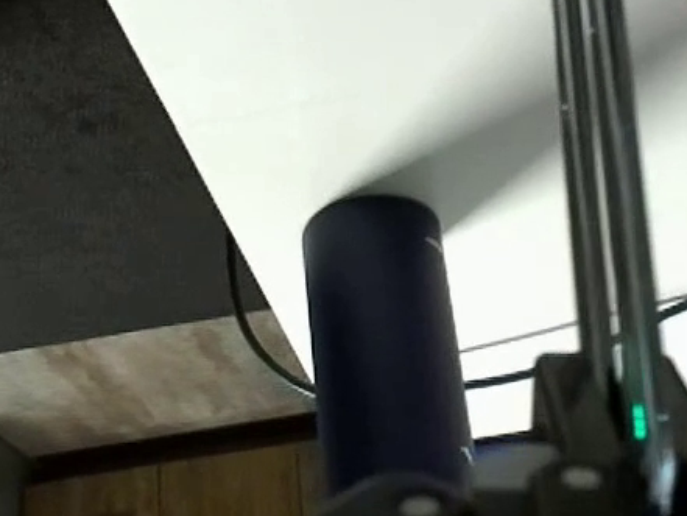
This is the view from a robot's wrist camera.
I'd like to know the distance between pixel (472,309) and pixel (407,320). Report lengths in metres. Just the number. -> 0.181
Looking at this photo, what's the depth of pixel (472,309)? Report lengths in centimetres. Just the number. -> 86.2
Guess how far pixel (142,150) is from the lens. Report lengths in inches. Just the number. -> 79.2
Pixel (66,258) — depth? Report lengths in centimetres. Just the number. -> 230.0
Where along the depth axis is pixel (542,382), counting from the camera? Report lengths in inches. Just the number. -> 6.3
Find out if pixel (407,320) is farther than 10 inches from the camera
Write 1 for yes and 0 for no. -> 1
